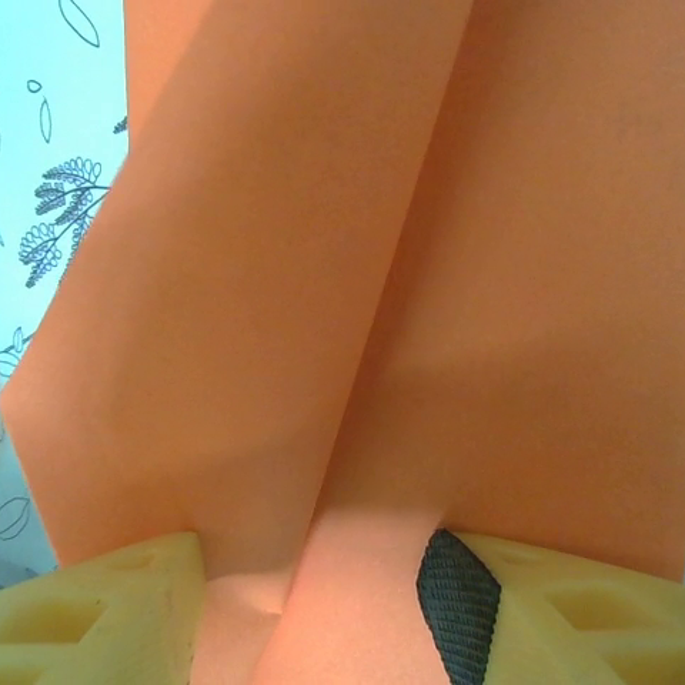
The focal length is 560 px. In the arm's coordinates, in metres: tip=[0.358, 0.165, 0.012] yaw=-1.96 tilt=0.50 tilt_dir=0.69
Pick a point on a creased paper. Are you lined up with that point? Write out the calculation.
Creased paper: pixel (433, 257)
Spot straight below the gripper: (342, 538)
Error right in the image ≈ 0.014 m
Error up in the image ≈ 0.049 m
Image right, in the arm's axes = (cos(yaw), sin(yaw)) = (cos(-1.96), sin(-1.96)) = (-0.379, -0.925)
Image up, in the arm's axes = (-sin(yaw), cos(yaw)) = (0.925, -0.379)
Move = error right × image right + error up × image up = 0.014 × (-0.379, -0.925) + 0.049 × (0.925, -0.379) = (0.040, -0.032) m
New position = tip + move = (0.358, 0.165) + (0.040, -0.032) = (0.398, 0.133) m
Distance to move = √(0.040² + (-0.032)²) = 0.051 m
Lined up (within 0.02 m)? 0.051 ≥ 0.02, so no
